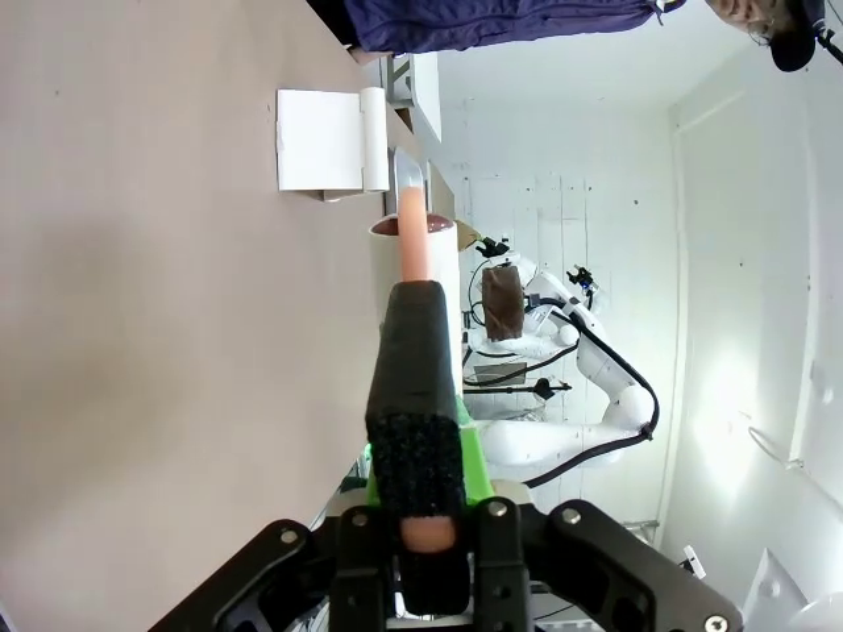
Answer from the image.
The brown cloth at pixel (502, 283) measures 3.2 inches across.
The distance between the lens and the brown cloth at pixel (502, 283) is 39.0 inches.
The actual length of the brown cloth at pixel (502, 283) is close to 6.1 inches.
